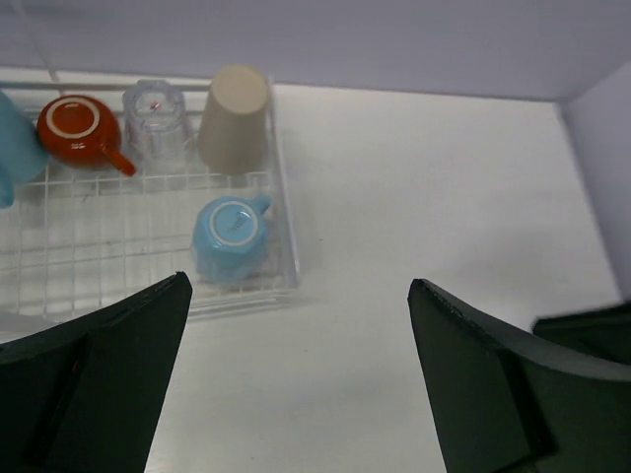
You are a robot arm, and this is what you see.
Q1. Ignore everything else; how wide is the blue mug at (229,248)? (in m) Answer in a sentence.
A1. In reality, the blue mug at (229,248) is 0.072 metres wide.

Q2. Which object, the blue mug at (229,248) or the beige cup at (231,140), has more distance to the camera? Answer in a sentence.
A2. Measured from the camera, the farther of the blue mug at (229,248) and the beige cup at (231,140) is the beige cup.

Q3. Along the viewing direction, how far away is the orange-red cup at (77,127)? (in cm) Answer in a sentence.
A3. The orange-red cup at (77,127) appears at a camera distance of 41.3 centimetres.

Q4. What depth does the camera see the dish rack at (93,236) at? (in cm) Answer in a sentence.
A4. The camera sees the dish rack at (93,236) at a depth of 48.5 centimetres.

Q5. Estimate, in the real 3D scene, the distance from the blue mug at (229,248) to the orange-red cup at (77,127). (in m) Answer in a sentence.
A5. distance from the blue mug at (229,248) to the orange-red cup at (77,127) is roughly 0.222 metres

